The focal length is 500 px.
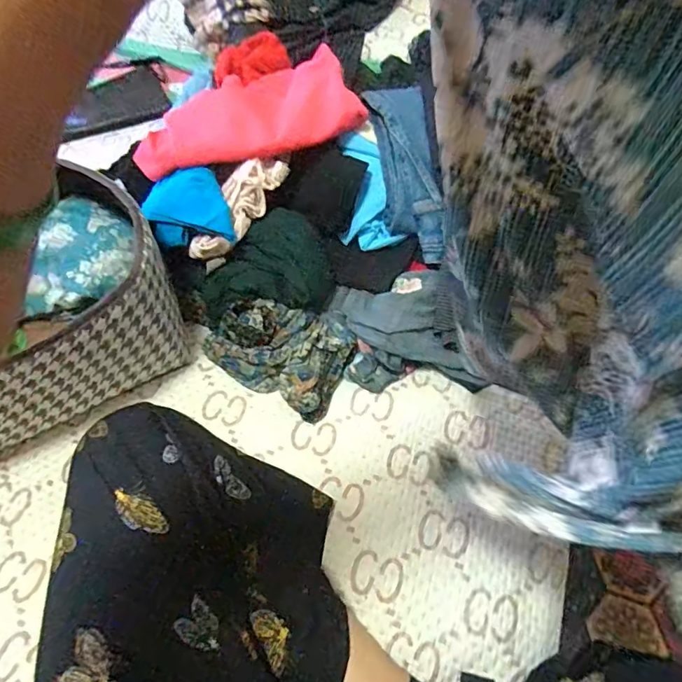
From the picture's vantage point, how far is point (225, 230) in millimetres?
647

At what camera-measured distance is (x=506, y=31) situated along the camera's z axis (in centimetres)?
17.9

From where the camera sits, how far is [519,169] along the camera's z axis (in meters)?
0.22

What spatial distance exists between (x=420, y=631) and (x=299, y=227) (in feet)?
1.58

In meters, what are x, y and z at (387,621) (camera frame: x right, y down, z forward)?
(0.048, 0.286, 0.514)

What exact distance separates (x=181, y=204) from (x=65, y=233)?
0.16m

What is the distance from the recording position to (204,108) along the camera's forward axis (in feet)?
2.25

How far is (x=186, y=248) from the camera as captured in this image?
0.68 m

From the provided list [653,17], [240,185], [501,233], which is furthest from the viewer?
[240,185]

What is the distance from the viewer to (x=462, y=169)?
23.8 centimetres

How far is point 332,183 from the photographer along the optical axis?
715 millimetres

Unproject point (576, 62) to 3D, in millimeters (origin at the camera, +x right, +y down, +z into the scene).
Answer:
(80, -94, 170)

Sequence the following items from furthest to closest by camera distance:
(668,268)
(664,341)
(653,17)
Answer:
(664,341), (668,268), (653,17)

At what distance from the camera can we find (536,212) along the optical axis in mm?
234

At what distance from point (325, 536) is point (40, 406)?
1.131 ft

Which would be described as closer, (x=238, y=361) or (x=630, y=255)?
(x=630, y=255)

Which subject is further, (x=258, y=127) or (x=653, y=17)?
(x=258, y=127)

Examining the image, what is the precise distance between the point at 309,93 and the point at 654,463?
62.3 cm

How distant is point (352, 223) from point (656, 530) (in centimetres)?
52.3

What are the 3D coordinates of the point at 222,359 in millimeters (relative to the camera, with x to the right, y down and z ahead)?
(-158, 25, 669)

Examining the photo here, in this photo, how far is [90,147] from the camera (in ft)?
3.11

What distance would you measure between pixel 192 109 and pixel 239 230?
187 millimetres
